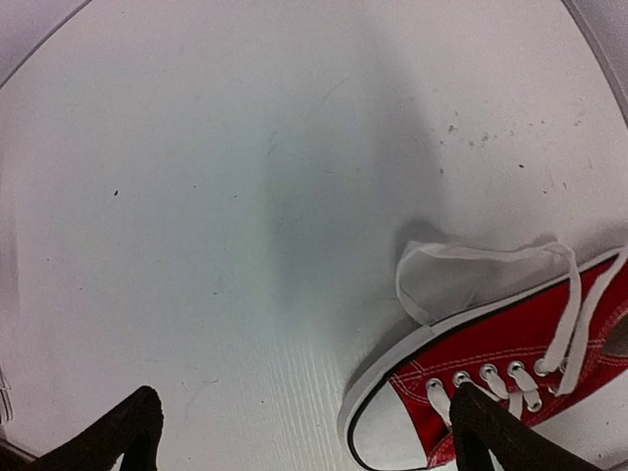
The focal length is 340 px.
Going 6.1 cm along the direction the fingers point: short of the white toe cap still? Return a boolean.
False

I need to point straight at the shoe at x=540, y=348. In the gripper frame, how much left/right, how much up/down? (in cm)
Right 12.5 cm, down 3.3 cm

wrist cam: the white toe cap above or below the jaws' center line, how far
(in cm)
Down 10.1 cm

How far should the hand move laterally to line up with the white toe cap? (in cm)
Right 4.6 cm

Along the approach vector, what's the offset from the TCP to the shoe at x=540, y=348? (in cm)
Approximately 4.3 cm

